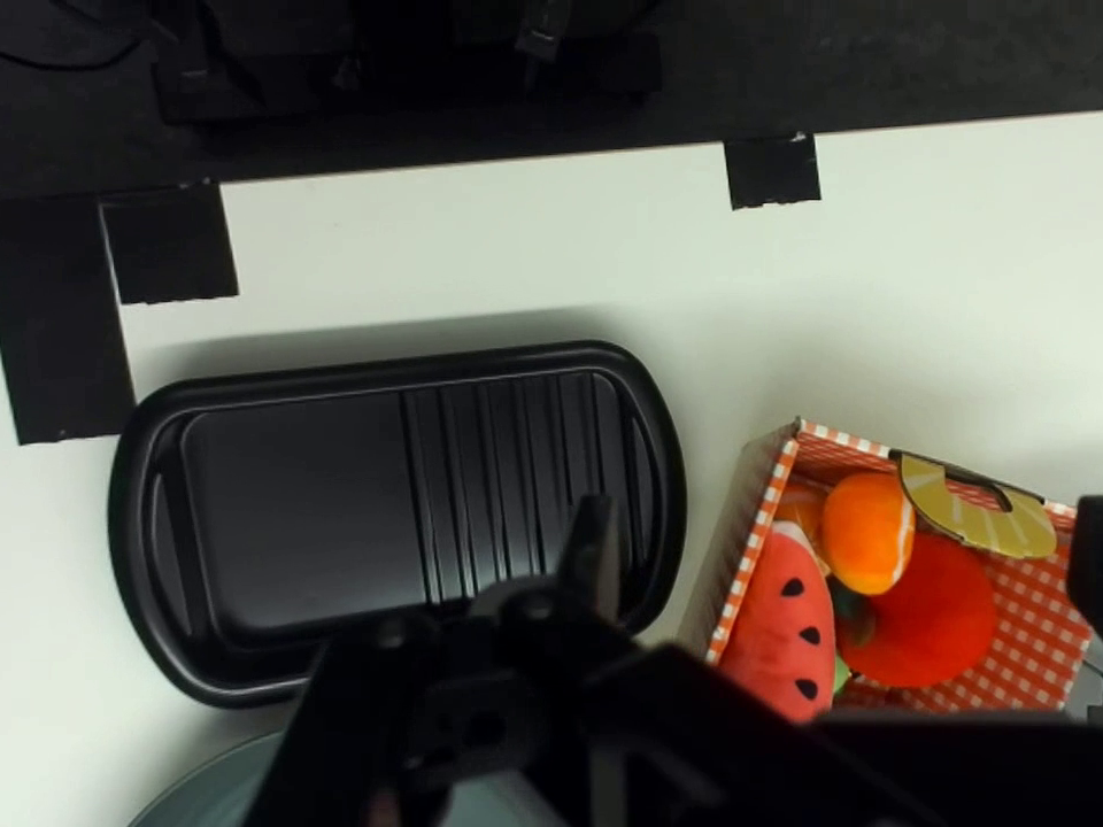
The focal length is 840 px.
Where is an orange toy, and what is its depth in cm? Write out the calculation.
Location: (865, 534)
Opposite edges: (867, 471), (867, 595)
Apparent size = 595 - 471 = 124 px
Physical size ≈ 5.7 cm
Depth = focal length · physical size / apparent size = 840 · 5.7 / 124 = 38.6 cm
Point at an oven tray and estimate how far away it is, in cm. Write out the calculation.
Location: (307, 518)
Opposite edges: (109, 555), (686, 497)
Apparent size = √((686 - 109)² + (555 - 497)²) = 580 px
Physical size ≈ 26.1 cm
Depth = focal length · physical size / apparent size = 840 · 26.1 / 580 = 37.8 cm
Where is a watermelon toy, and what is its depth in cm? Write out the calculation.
Location: (787, 632)
Opposite edges: (741, 601), (836, 639)
Apparent size = √((836 - 741)² + (639 - 601)²) = 102 px
Physical size ≈ 4.4 cm
Depth = focal length · physical size / apparent size = 840 · 4.4 / 102 = 36.2 cm
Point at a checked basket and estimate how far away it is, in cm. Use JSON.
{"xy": [1023, 655], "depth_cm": 40.8}
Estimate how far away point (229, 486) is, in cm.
40.4
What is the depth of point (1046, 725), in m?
0.095
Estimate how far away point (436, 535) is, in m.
0.428
